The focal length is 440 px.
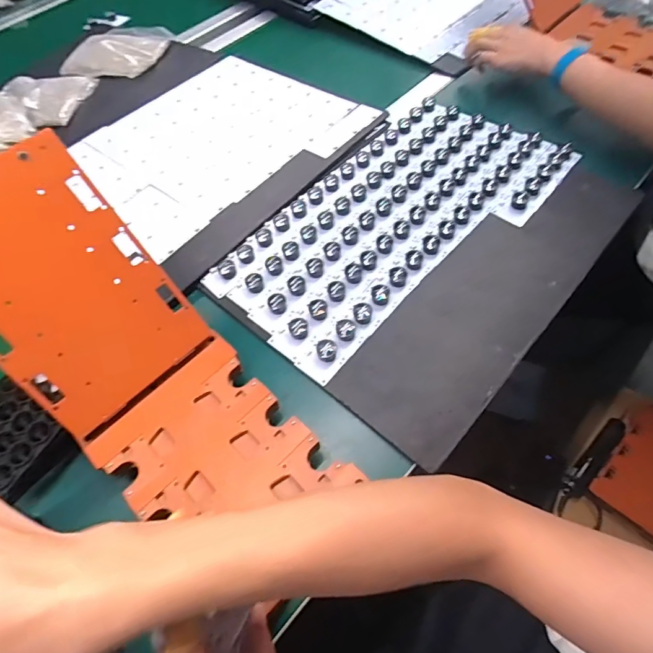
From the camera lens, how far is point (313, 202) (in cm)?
61.6

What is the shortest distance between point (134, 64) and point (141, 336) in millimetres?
662

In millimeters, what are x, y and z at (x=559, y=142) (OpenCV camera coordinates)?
(347, -275, 660)

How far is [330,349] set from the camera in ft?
1.596

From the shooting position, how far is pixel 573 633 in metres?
0.243

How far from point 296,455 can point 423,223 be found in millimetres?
344

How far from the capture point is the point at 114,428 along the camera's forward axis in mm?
435

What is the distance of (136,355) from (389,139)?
1.581ft

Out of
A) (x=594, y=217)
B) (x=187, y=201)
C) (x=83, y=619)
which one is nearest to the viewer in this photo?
(x=83, y=619)

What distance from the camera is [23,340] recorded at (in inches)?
15.31

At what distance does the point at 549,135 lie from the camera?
0.678 m

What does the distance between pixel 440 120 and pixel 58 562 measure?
0.708 metres

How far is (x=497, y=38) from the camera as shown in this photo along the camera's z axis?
2.220 ft

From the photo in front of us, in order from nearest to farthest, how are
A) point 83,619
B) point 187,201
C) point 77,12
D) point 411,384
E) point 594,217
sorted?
point 83,619
point 411,384
point 594,217
point 187,201
point 77,12

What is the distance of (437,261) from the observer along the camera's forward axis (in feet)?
1.777

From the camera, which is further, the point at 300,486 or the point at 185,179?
the point at 185,179

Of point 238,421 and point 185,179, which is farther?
point 185,179

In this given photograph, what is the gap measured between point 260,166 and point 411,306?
1.077 feet

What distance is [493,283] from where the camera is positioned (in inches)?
20.12

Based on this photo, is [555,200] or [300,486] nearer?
[300,486]

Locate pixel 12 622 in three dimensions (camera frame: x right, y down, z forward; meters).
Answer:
(-0.125, 0.117, 0.176)

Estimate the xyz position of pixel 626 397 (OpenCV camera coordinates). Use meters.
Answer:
(0.670, 0.158, 0.988)

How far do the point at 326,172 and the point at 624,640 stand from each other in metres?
0.587
